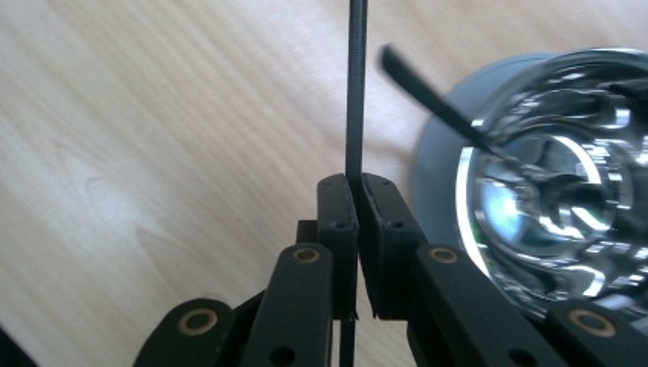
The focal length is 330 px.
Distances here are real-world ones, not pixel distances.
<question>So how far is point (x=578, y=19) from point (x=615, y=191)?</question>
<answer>0.107 m</answer>
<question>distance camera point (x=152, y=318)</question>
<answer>0.200 m</answer>
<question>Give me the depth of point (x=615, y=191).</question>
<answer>0.188 m</answer>
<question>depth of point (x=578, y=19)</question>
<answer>0.202 m</answer>
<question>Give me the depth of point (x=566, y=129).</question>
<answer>0.187 m</answer>
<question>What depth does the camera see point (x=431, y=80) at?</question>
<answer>0.200 m</answer>
